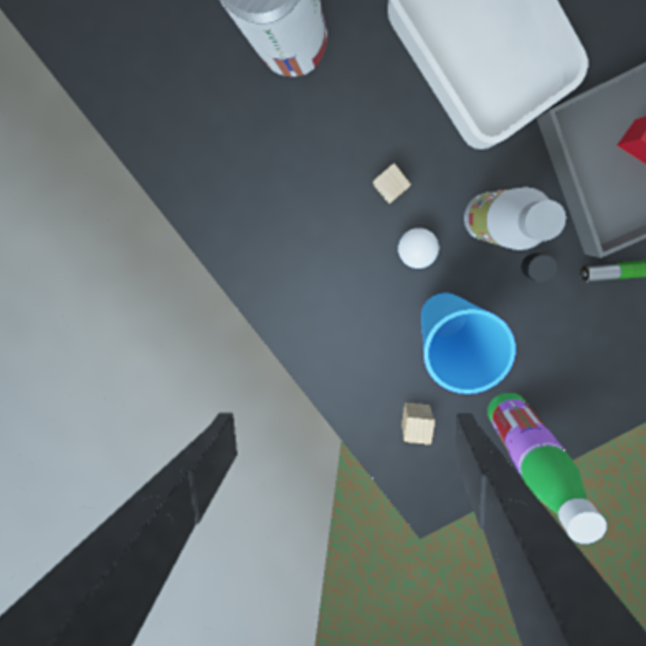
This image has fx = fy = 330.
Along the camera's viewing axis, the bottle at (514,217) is 24.0 centimetres out.
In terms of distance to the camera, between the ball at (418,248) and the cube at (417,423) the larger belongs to the cube.
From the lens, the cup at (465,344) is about 36.1 centimetres away.
